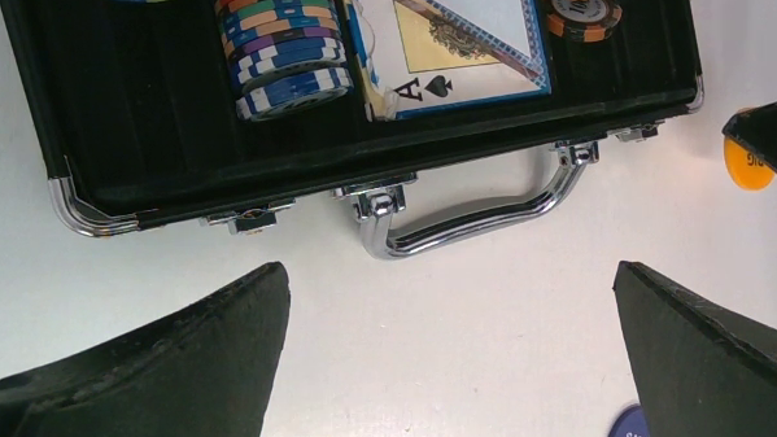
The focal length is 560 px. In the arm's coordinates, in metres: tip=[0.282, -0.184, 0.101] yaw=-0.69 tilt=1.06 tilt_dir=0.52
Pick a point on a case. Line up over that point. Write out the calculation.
Case: at (155, 157)
Spot straight below the gripper: (331, 265)
Gap right in the picture ≈ -0.067 m
Gap up in the picture ≈ 0.038 m
Picture right, in the arm's axes = (cos(yaw), sin(yaw)) = (cos(-0.69), sin(-0.69)) = (0.771, -0.637)
Picture up, in the arm's axes = (-sin(yaw), cos(yaw)) = (0.637, 0.771)
Move = gap right × picture right + gap up × picture up = -0.067 × (0.771, -0.637) + 0.038 × (0.637, 0.771) = (-0.027, 0.072) m
Target = tip + move = (0.282, -0.184) + (-0.027, 0.072) = (0.255, -0.112) m
Distance to move = √((-0.027)² + 0.072²) = 0.077 m
Lined up to begin with (within 0.02 m)? 0.077 ≥ 0.02, so no
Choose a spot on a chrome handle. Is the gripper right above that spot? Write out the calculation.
Chrome handle: at (380, 199)
Spot straight below the gripper: (331, 265)
Gap right in the picture ≈ 0.010 m
Gap up in the picture ≈ 0.026 m
Picture right, in the arm's axes = (cos(yaw), sin(yaw)) = (cos(-0.69), sin(-0.69)) = (0.771, -0.637)
Picture up, in the arm's axes = (-sin(yaw), cos(yaw)) = (0.637, 0.771)
Move = gap right × picture right + gap up × picture up = 0.010 × (0.771, -0.637) + 0.026 × (0.637, 0.771) = (0.024, 0.014) m
Target = tip + move = (0.282, -0.184) + (0.024, 0.014) = (0.306, -0.170) m
Distance to move = √(0.024² + 0.014²) = 0.028 m
Lined up (within 0.02 m)? 0.028 ≥ 0.02, so no
